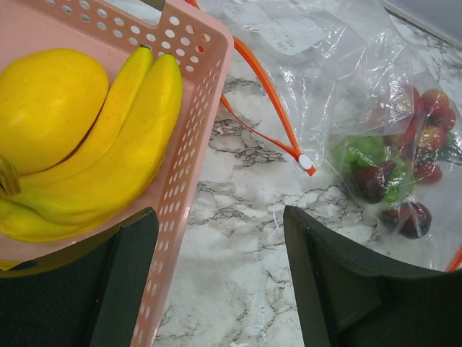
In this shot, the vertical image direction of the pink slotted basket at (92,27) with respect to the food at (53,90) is up.
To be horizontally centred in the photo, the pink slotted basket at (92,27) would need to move right.
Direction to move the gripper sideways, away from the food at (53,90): right.
